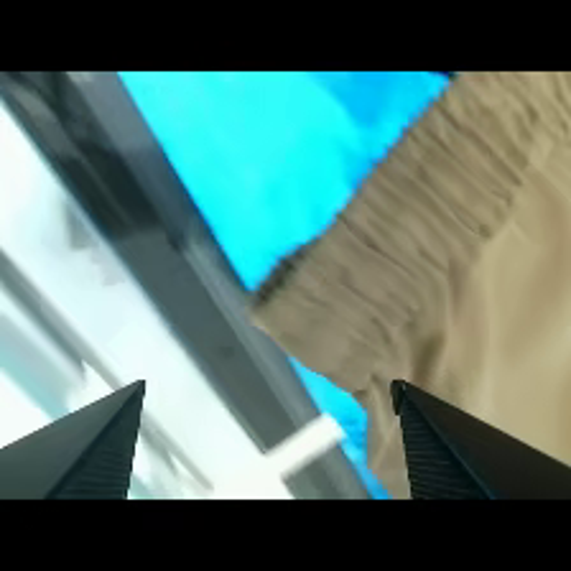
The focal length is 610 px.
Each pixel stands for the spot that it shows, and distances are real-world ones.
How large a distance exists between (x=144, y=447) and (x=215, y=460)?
0.032 meters

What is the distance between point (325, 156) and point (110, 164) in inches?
2.77

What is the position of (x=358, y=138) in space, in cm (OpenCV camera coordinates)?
(3.1, -5.3, 20.7)

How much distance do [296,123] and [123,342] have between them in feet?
0.309

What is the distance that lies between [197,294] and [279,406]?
64 mm

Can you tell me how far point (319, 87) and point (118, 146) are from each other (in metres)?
0.066

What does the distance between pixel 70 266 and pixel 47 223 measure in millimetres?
16

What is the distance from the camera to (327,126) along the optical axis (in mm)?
202

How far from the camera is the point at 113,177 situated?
0.186m

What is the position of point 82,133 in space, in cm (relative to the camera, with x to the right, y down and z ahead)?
(-5.3, -4.7, 17.7)

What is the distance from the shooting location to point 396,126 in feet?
0.689

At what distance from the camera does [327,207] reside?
0.215 meters

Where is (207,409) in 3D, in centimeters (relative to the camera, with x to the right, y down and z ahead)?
(-2.3, 4.4, 23.6)

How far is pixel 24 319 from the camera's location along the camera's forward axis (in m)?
0.195

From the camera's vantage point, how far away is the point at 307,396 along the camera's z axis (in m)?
0.251

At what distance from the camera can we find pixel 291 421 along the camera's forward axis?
25.4 centimetres

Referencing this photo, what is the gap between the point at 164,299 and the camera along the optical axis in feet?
0.688

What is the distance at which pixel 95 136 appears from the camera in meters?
0.179
